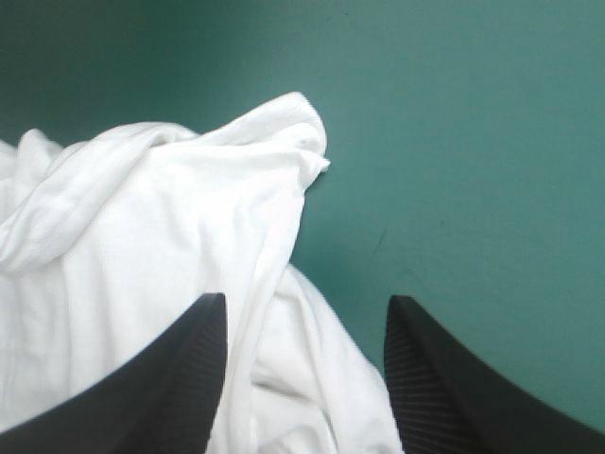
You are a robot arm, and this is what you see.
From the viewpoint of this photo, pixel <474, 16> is 29 centimetres away.
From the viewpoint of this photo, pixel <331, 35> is 29 centimetres away.
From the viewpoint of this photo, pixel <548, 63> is 29 centimetres away.
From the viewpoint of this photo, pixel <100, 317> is 28 centimetres away.
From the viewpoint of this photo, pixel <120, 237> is 28 centimetres away.
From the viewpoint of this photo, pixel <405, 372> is 10 centimetres away.
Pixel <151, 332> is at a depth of 28 centimetres.
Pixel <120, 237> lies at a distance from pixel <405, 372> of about 22 centimetres.
